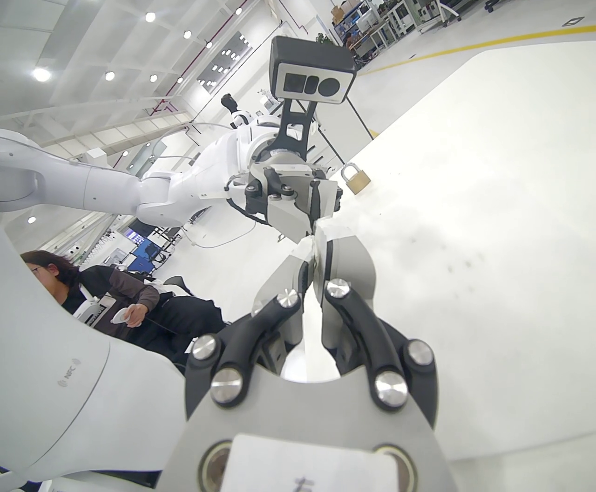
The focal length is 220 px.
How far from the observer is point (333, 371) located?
0.251 m

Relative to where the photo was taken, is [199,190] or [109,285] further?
[109,285]

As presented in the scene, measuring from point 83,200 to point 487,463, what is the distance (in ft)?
2.228

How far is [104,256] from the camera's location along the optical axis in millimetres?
5782

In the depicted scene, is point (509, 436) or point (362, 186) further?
point (362, 186)

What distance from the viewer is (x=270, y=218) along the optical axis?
9.13 inches

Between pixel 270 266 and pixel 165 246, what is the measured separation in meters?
4.882

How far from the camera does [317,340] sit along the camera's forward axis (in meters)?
0.298

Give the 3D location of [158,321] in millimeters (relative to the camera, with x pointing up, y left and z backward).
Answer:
(-439, 727, -1060)

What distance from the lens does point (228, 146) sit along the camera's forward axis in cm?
37.5

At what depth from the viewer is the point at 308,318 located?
0.335 meters

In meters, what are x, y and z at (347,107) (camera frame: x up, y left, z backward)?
(1.064, -0.360, -1.910)

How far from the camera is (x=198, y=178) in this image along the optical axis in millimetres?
408

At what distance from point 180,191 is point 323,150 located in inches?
77.47

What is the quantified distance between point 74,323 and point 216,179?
1.066 ft

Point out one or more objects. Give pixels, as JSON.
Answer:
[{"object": "brass lock", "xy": [355, 178]}]

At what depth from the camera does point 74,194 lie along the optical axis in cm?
42.0

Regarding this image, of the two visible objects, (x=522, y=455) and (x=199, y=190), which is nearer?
(x=522, y=455)
